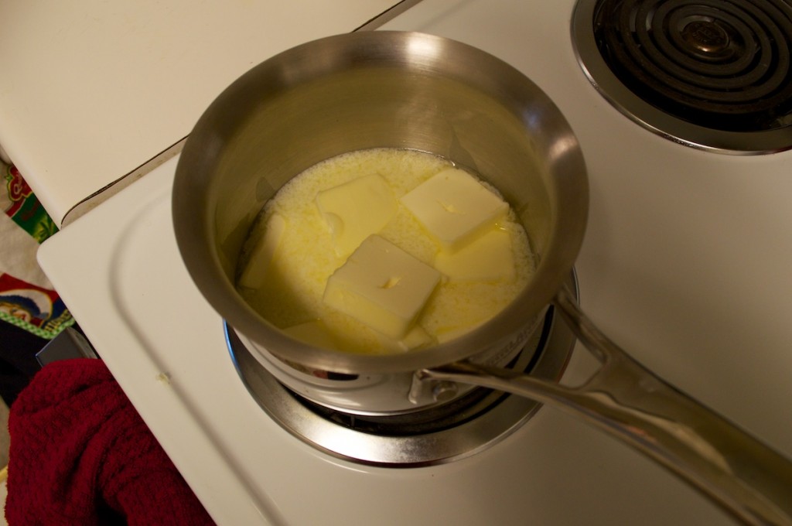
### What's the depth to the melted butter seen at (403,232)?
A) 77.0 cm B) 252.5 cm C) 42.5 cm D) 139.4 cm
C)

### What is the distance between the camera and the butter pat seen at (382,287)?
A) 36.9 cm B) 72.6 cm
A)

### In three-dimensional space, how far apart are the burner drip pan seen at (416,426) and the butter pat seen at (382,287)?
A) 4.9 cm B) 7.2 cm
B)

### How far back from the lens is the burner drip pan seen at (416,426)?
A) 22.0 cm B) 7.6 cm C) 37.2 cm D) 13.0 cm
C)

### Would you say the spot at pixel (251,427) sits under 20 cm away from the camera?
A) Yes B) No
B)

### I'd like the distance from the camera to the spot at pixel (695,413).
A) 7.8 cm B) 18.1 cm C) 11.9 cm D) 27.4 cm
D)

### Looking at this photo, what's the depth of the spot at pixel (91,83)?
A) 22.7 cm B) 48.8 cm
B)

### Estimate depth: the spot at pixel (136,199).
A) 42.5 cm B) 92.6 cm C) 19.5 cm D) 202.0 cm
A)

